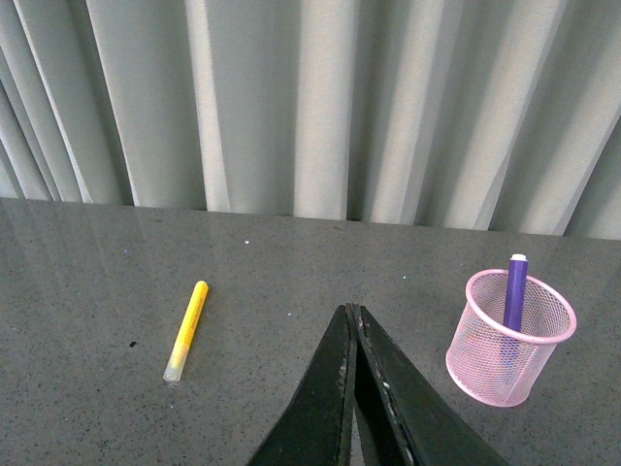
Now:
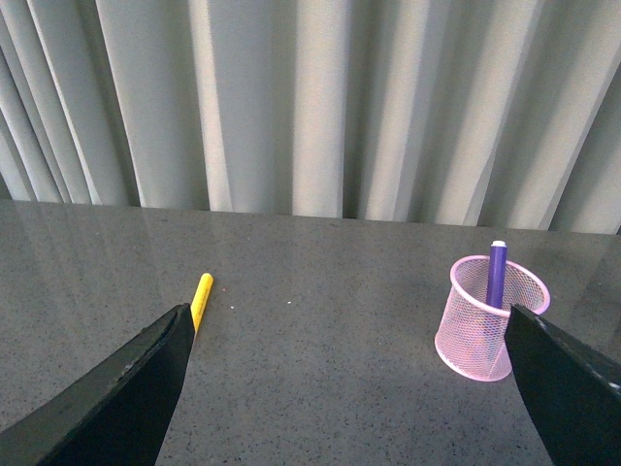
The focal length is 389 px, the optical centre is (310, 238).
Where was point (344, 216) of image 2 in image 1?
[349, 218]
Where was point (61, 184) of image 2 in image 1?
[49, 181]
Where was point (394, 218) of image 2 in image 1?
[401, 220]
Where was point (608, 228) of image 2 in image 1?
out of view
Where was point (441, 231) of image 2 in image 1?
[450, 236]
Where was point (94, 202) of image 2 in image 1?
[85, 200]
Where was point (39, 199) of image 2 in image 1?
[27, 196]
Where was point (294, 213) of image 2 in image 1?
[295, 214]
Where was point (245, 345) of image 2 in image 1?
[240, 362]
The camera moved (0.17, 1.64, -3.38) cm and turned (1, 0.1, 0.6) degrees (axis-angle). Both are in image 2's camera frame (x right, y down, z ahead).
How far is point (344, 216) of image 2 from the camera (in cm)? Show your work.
Same point in image 1: (349, 218)
Lens distortion: small
With the camera's turn undone = (349, 218) rotated by (-1, -0.1, -0.6) degrees = (348, 224)
Shift in y = 224 − 216 = 8 px, too small to triangulate
Depth by eye ≈ 70.2 cm
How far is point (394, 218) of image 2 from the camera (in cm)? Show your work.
Same point in image 1: (401, 220)
Lens distortion: small
With the camera's turn undone = (401, 220) rotated by (-1, -0.1, -0.6) degrees = (400, 226)
Shift in y = 226 − 218 = 8 px, too small to triangulate
Depth by eye ≈ 67.1 cm
